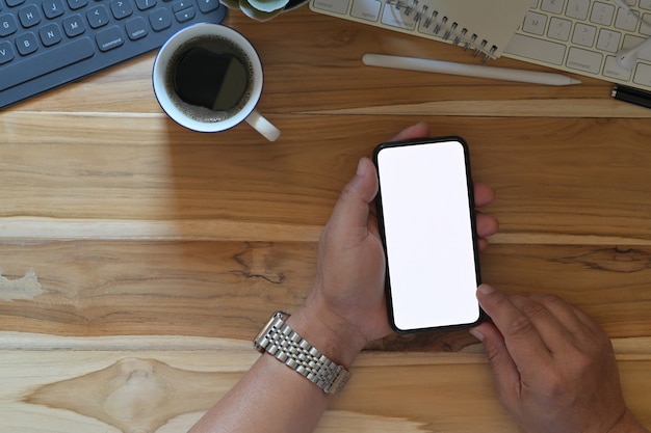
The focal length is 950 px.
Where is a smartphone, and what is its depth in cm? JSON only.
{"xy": [427, 233], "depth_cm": 73.0}
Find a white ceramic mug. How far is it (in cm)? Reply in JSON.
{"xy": [186, 108], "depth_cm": 70.2}
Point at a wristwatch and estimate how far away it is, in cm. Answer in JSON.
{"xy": [300, 354], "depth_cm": 72.4}
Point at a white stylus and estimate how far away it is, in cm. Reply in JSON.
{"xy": [468, 71], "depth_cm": 72.6}
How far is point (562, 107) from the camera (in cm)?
73.3
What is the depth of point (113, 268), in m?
0.730
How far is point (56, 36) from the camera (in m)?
0.704
